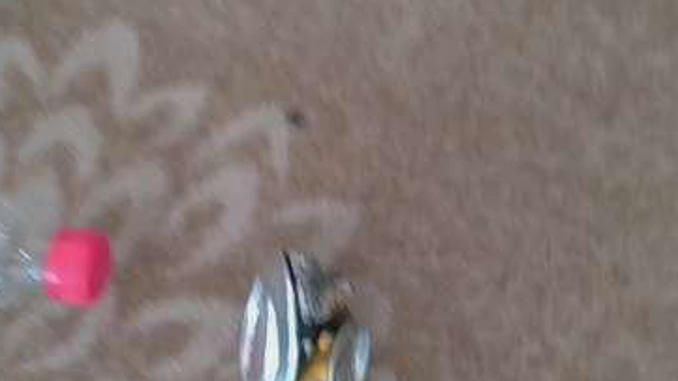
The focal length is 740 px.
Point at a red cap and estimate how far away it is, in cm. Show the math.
Location: (76, 265)
Endpoints: (77, 229), (77, 304)
Size in the image = 304 − 229 = 75 px
Real size ≈ 3.1 cm
Distance = focal length × real size / size in the image = 740 × 3.1 / 75 = 30.6 cm
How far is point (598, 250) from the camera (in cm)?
34.4
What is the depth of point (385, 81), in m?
0.374
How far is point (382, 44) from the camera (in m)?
0.381
